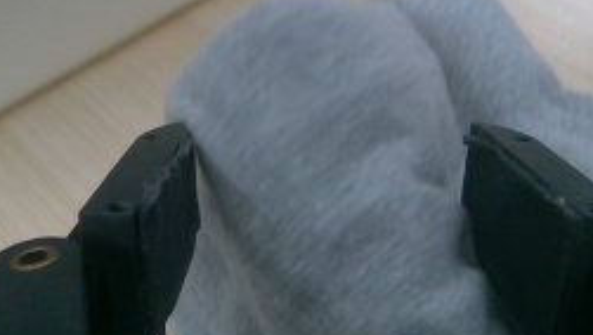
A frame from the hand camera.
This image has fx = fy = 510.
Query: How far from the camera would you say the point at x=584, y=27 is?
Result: That's 19.2 cm.
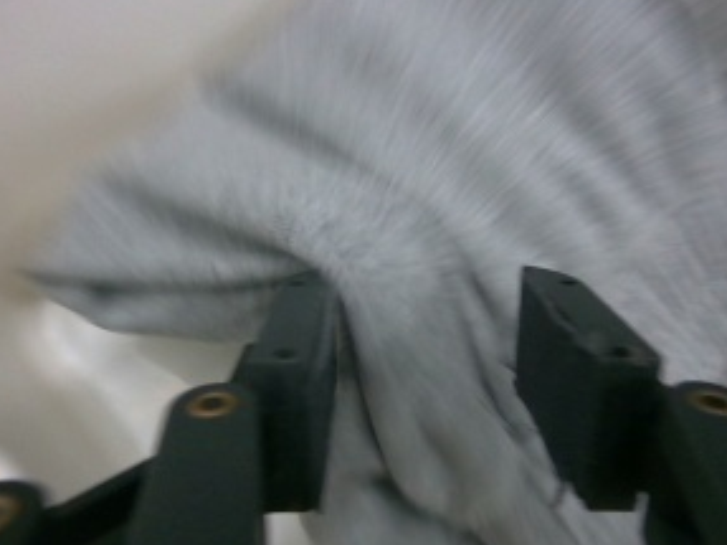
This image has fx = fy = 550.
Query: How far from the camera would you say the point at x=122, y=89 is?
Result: That's 20.1 cm.
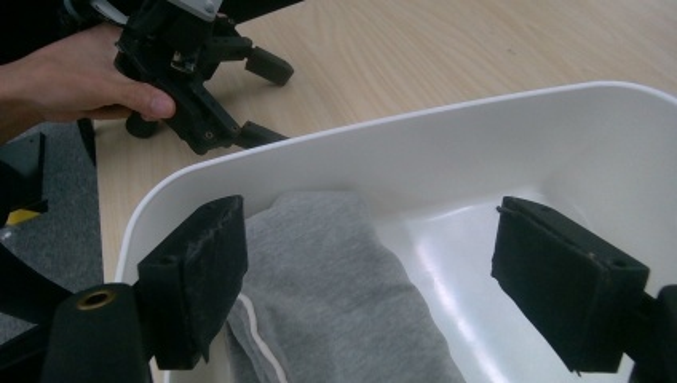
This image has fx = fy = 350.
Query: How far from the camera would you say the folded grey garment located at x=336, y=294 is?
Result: That's 20.2 cm.
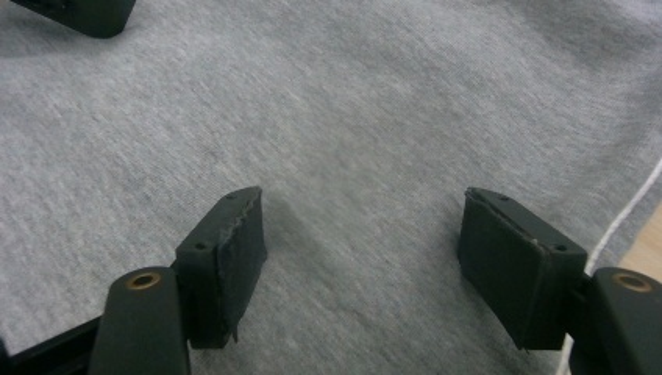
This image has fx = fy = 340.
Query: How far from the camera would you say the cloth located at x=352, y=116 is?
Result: That's 11.2 cm.
